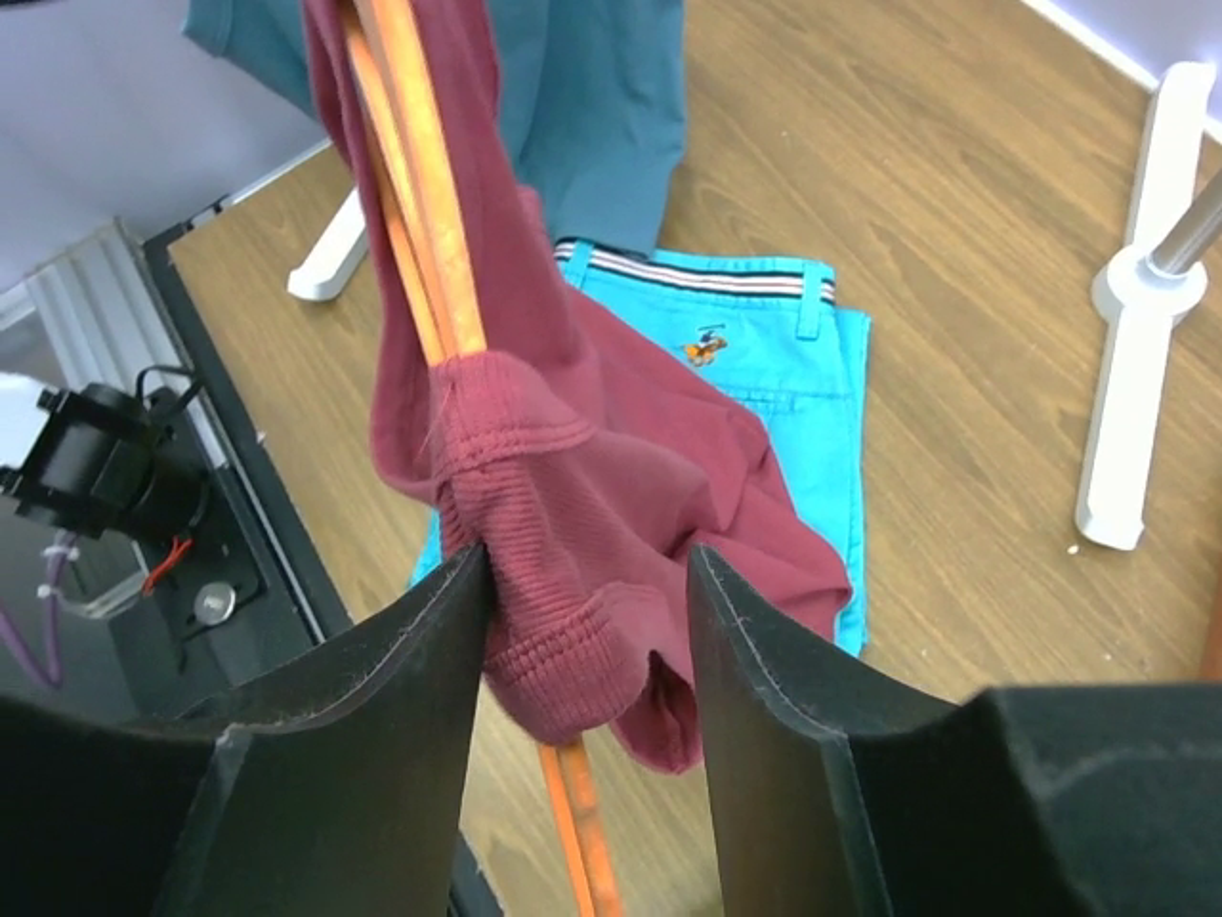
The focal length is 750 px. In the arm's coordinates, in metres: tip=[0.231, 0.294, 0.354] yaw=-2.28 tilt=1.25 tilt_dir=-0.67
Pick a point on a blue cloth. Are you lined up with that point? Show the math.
Blue cloth: at (791, 362)
Spot straight below the gripper: (585, 561)
Gap right in the image ≈ 0.083 m
Gap up in the image ≈ 0.206 m
Image right, in the arm's axes = (cos(yaw), sin(yaw)) = (cos(-2.28), sin(-2.28)) = (-0.651, -0.759)
Image up, in the arm's axes = (-sin(yaw), cos(yaw)) = (0.759, -0.651)
Move = gap right × image right + gap up × image up = 0.083 × (-0.651, -0.759) + 0.206 × (0.759, -0.651) = (0.102, -0.197) m
Goal = tip + move = (0.231, 0.294) + (0.102, -0.197) = (0.333, 0.097) m
Length of the move = √(0.102² + (-0.197)²) = 0.222 m
Lined up (within 0.02 m)? 0.222 ≥ 0.02, so no
